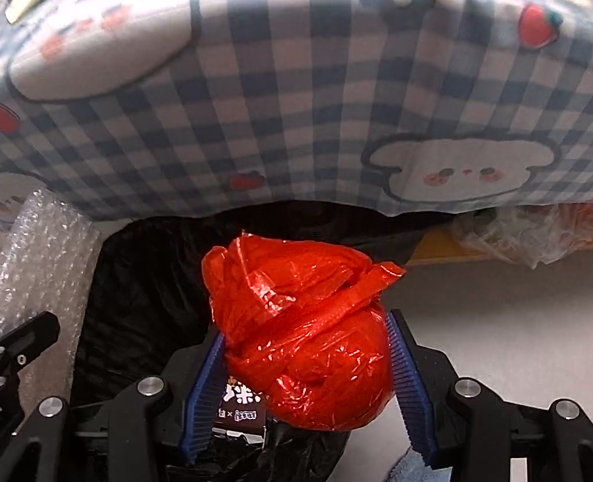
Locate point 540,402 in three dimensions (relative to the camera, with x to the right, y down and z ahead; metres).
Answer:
(0.388, 0.265, 0.425)

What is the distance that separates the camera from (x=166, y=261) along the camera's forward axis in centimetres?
33.4

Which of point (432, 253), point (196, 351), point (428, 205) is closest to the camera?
point (196, 351)

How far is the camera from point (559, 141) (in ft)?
0.519

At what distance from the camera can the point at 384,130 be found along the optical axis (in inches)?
6.81

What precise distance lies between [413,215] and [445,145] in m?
0.158

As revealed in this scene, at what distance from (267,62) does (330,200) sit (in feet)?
0.443

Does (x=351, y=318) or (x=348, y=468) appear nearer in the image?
(x=351, y=318)

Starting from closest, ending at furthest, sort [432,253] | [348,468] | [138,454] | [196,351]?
[138,454] < [196,351] < [432,253] < [348,468]

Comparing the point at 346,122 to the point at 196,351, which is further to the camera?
the point at 346,122

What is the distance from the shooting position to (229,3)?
0.342 ft

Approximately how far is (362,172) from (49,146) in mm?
191

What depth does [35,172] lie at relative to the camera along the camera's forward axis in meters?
0.183

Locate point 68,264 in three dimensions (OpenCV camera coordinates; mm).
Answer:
(-135, 14, 177)

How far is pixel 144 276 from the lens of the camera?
1.105ft

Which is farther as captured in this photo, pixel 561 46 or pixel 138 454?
pixel 561 46

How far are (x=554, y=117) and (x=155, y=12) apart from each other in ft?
0.637

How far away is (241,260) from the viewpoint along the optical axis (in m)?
0.114

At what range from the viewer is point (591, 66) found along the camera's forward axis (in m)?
0.106

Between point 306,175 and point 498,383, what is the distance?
1.518 feet

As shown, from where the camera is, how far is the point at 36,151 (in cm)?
16.4

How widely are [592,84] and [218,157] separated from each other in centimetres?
20.4

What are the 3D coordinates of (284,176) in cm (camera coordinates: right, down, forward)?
(-0.8, -4.0, 21.5)
